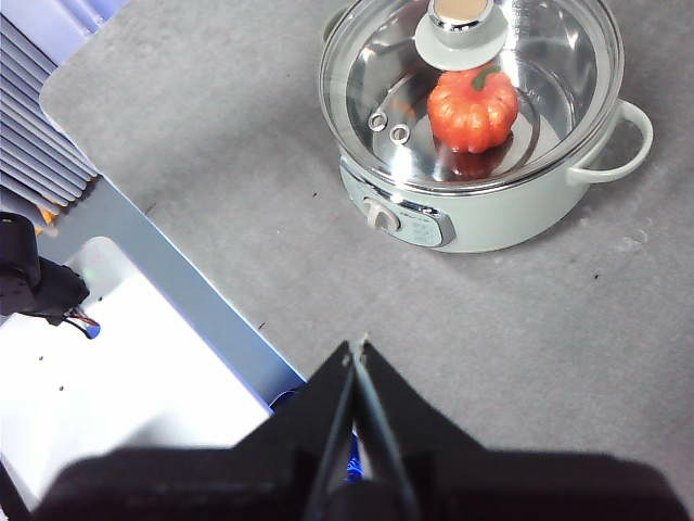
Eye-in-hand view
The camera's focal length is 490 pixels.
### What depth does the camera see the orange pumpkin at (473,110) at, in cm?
42.0 centimetres

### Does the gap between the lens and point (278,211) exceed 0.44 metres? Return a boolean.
true

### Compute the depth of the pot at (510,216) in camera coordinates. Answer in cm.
39.6 centimetres

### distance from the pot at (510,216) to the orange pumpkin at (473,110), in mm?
99 millimetres

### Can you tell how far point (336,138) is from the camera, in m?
0.418 metres

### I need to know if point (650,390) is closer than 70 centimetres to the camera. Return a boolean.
true

